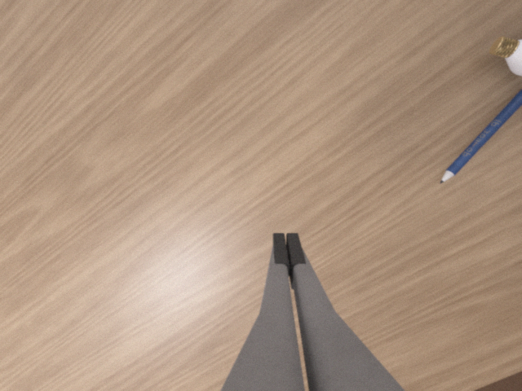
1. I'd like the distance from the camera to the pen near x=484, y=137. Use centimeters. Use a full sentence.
The range from the camera to the pen near x=484, y=137 is 20.3 cm.
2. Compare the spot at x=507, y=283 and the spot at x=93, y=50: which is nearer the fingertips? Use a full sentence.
Of the spot at x=507, y=283 and the spot at x=93, y=50, the one the claw is nearest to is the spot at x=507, y=283.
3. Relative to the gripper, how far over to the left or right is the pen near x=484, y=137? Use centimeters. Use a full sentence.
Laterally, the pen near x=484, y=137 lies away from the gripper tips by 16.4 cm to the right.
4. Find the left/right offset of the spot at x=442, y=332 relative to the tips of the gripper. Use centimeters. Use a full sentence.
Taken left-right from the claw, the spot at x=442, y=332 is located 15.6 cm to the right.
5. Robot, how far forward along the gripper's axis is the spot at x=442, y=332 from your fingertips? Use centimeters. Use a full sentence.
Ignoring sideways offset, the spot at x=442, y=332 is ahead of the fingertips along the tool axis by 6.3 cm.
